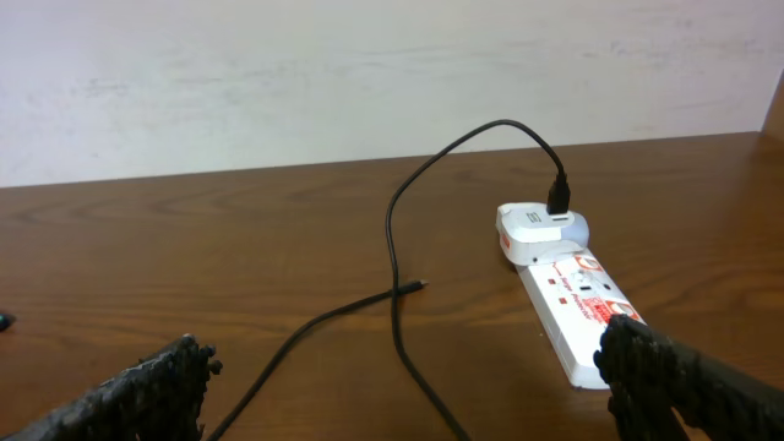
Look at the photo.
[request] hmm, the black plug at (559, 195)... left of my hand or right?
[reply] right
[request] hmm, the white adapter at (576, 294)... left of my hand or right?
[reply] right
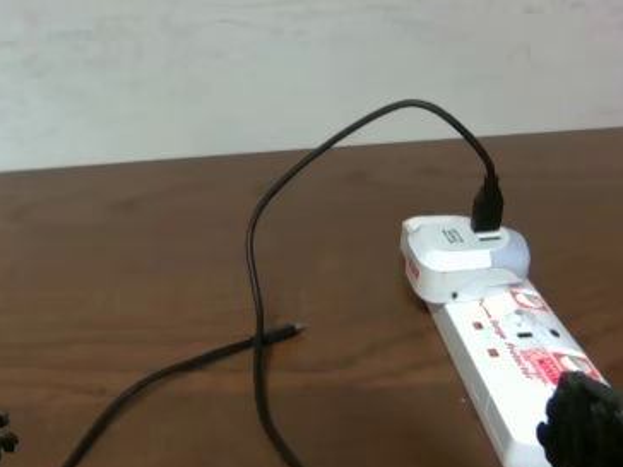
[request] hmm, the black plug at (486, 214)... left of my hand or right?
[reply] right
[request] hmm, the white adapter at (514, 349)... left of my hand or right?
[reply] right
